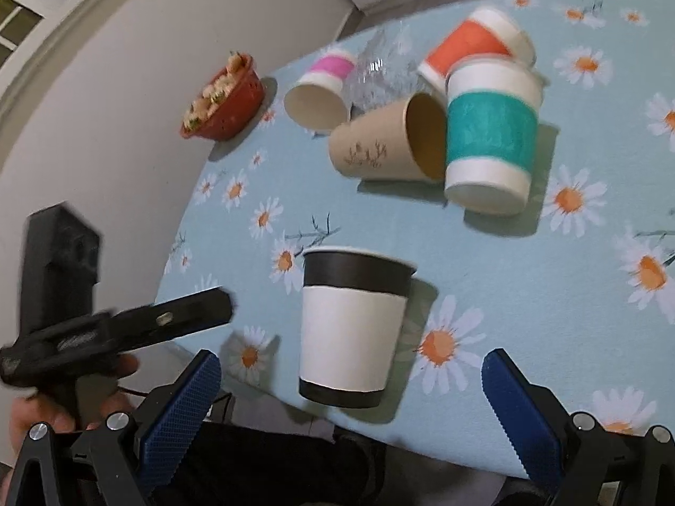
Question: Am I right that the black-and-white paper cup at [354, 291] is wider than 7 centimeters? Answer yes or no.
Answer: no

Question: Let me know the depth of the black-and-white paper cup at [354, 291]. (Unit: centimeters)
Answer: 17.9

